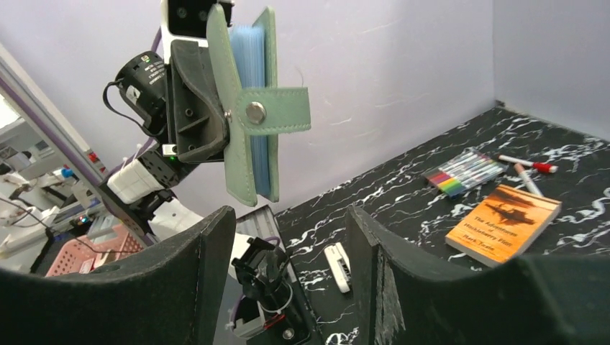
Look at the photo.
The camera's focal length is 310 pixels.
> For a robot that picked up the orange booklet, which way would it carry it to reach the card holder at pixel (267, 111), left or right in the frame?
left
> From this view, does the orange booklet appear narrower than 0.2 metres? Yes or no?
yes
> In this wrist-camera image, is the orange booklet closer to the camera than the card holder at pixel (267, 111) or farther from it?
farther
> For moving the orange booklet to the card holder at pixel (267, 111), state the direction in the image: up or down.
up
